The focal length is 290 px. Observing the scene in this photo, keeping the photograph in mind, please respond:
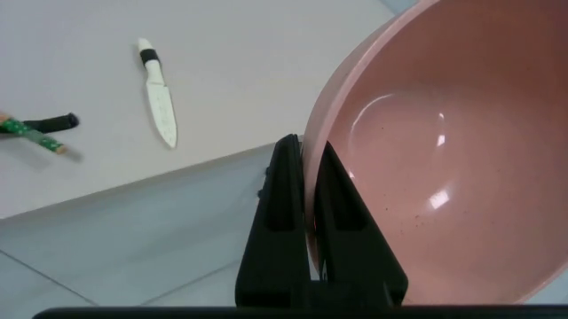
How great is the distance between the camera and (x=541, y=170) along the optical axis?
0.14m

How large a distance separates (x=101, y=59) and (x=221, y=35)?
20.3 centimetres

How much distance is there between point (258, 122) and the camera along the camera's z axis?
1.316 feet

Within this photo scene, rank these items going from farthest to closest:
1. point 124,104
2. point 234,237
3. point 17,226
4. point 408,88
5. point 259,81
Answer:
point 234,237
point 259,81
point 124,104
point 17,226
point 408,88

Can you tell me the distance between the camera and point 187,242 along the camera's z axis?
0.57 m

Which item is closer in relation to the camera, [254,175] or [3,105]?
[3,105]

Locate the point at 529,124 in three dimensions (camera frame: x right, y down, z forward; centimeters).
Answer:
(12.6, -2.1, 14.5)

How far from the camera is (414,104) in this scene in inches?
6.07

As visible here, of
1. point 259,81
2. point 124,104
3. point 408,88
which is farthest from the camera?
point 259,81

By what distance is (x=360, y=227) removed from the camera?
0.08 meters

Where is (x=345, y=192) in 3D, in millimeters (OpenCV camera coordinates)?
(20, 9, 90)

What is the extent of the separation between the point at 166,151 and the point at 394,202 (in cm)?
26.8

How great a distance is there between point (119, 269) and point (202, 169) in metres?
0.30

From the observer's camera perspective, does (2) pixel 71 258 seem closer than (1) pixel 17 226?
No

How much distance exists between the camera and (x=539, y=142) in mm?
145

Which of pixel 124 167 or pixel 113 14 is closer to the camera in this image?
pixel 124 167

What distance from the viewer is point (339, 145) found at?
15.0cm

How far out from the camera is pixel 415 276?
146 millimetres

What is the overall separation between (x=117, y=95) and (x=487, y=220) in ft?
1.34

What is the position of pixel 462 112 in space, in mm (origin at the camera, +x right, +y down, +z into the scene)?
(97, -28, 154)

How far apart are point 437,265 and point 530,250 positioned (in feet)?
0.14

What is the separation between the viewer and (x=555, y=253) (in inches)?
5.35

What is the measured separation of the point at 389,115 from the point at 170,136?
0.27 meters
